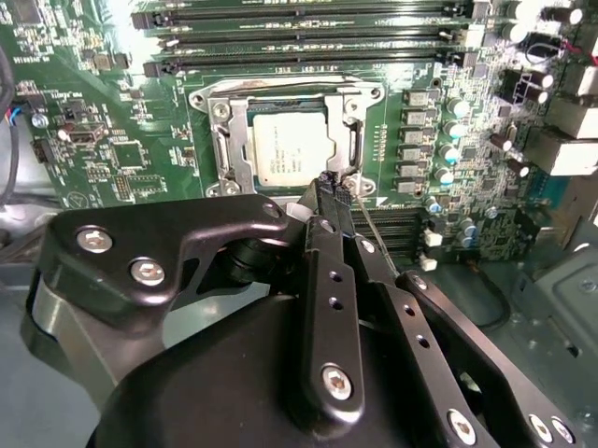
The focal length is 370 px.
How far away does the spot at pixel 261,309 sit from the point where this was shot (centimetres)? 8.3 centimetres
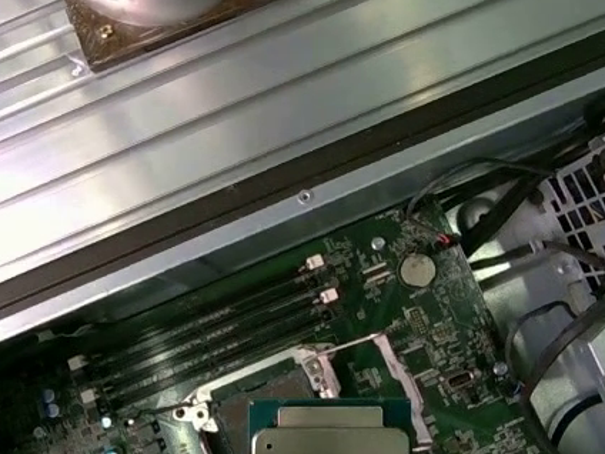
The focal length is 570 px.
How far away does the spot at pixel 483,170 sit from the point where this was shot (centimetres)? 34.7 centimetres
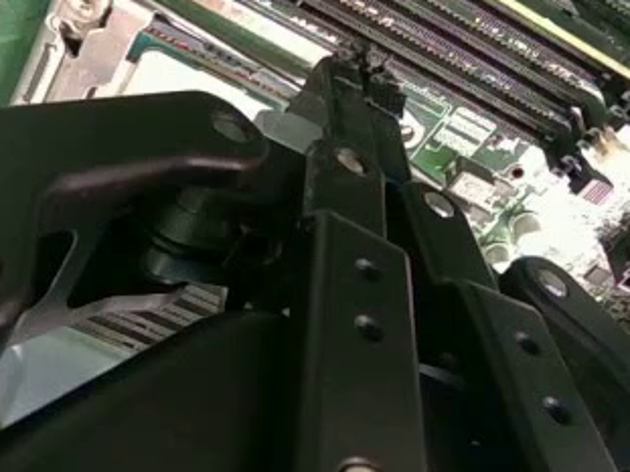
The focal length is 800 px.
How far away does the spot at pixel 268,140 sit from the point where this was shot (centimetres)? 11.4 centimetres
